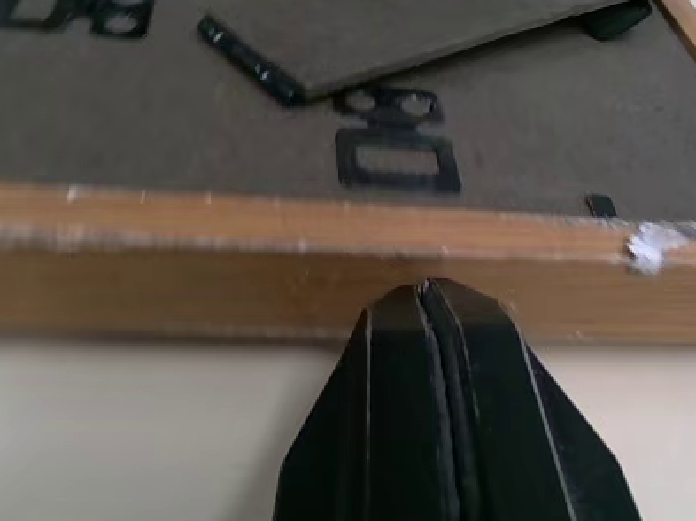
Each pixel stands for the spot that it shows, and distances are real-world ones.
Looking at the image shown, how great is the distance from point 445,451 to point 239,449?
0.052m

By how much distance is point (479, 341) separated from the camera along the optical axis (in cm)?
7.2

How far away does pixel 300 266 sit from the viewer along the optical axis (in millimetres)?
97

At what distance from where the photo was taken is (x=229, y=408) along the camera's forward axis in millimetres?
111

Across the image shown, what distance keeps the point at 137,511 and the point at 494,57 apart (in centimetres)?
10.9

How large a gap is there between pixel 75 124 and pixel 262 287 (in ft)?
0.134

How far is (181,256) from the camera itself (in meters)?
0.094

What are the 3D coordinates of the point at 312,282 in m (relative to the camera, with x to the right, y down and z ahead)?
(-0.005, 0.003, 0.100)

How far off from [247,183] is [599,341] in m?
0.077

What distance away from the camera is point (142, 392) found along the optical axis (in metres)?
0.110

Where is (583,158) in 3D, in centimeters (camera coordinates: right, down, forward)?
(4.3, -1.9, 12.6)

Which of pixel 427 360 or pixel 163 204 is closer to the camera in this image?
pixel 427 360

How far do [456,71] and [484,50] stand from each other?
12 mm

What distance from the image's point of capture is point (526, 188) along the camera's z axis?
0.117 m

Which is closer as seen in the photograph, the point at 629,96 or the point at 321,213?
the point at 321,213

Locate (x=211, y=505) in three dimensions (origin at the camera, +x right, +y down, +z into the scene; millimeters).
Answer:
(-19, 35, 99)

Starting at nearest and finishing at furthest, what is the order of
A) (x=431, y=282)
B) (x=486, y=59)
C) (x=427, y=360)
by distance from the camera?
(x=427, y=360) → (x=431, y=282) → (x=486, y=59)

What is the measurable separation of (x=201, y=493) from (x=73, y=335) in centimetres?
3.6

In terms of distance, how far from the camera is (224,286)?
98mm

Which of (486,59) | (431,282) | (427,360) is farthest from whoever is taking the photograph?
(486,59)

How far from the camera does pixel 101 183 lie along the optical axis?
10.1 centimetres

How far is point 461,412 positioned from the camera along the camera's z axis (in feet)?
0.213
